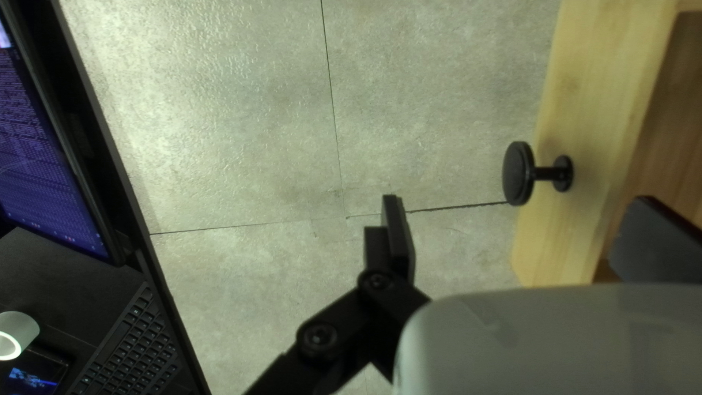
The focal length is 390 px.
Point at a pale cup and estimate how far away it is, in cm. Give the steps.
Pixel: (17, 333)
Edge pixels: (19, 312), (19, 354)
Size in pixels = 354 − 312 = 42 px
Real size ≈ 6.3 cm
Depth = focal length × real size ÷ size in pixels = 390 × 6.3 ÷ 42 = 58.5 cm
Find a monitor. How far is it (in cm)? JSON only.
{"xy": [44, 161], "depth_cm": 30.5}
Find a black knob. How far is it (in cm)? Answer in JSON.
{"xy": [518, 173], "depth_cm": 18.2}
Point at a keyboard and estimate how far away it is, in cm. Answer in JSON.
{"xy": [124, 351], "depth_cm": 62.6}
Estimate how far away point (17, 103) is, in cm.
28.5
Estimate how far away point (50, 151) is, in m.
0.291
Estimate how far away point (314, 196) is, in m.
0.323
